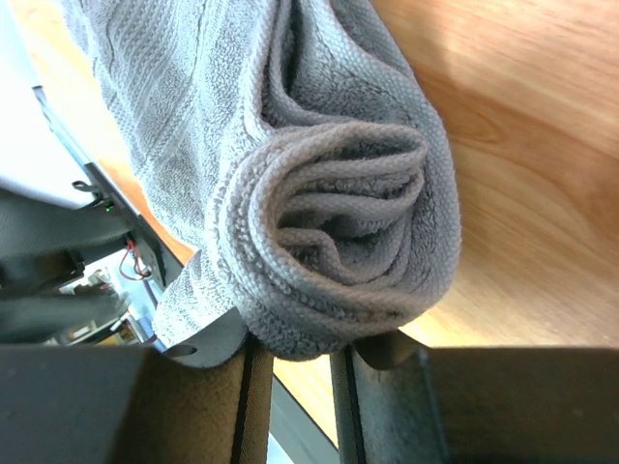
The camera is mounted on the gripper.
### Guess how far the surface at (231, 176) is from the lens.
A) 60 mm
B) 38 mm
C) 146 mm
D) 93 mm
D

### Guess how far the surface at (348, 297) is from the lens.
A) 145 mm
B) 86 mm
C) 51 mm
B

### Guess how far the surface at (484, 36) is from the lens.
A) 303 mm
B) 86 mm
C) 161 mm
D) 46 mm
B

